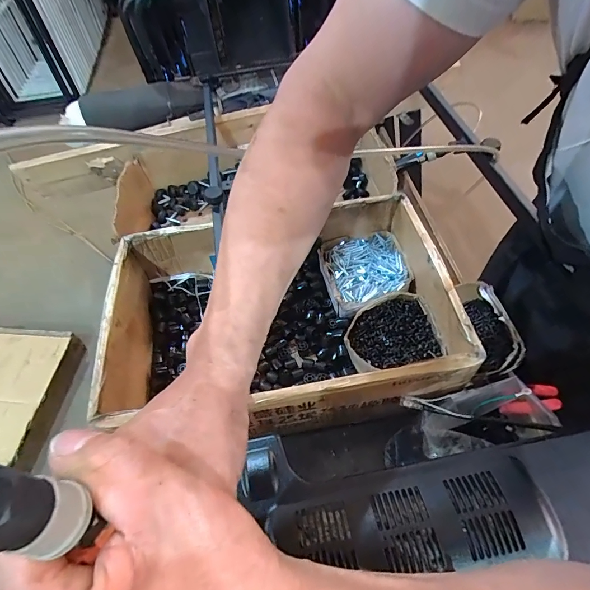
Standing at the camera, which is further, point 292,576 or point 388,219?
point 388,219

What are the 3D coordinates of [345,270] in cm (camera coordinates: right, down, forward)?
(9.8, -4.8, 71.2)

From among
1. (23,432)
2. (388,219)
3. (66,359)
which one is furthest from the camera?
(66,359)

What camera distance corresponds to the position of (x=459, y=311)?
51.7 centimetres

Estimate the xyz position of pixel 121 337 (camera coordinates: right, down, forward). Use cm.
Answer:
(-26.8, 6.5, 56.5)

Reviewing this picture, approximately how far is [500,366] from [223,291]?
554mm

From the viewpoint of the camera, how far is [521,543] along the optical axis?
310 mm

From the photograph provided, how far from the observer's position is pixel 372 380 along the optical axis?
465 millimetres

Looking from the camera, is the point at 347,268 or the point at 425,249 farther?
the point at 347,268

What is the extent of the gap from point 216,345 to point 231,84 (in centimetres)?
90.9

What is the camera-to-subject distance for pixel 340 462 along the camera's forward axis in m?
0.60

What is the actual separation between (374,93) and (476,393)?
0.42 metres

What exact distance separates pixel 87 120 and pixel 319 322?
0.91 meters

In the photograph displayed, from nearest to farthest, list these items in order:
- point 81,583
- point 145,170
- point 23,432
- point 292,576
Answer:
point 81,583
point 292,576
point 145,170
point 23,432

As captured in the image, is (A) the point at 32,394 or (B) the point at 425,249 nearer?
(B) the point at 425,249

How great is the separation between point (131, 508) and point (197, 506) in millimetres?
26

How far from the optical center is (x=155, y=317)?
2.308 ft

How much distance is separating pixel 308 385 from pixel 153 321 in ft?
1.23

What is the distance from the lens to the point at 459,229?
1.78m

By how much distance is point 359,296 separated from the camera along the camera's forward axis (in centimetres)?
67.3

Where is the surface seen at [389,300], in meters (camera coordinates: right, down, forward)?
(0.167, 0.009, 0.648)

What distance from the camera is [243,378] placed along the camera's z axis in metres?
0.25

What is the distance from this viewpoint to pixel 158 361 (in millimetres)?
688
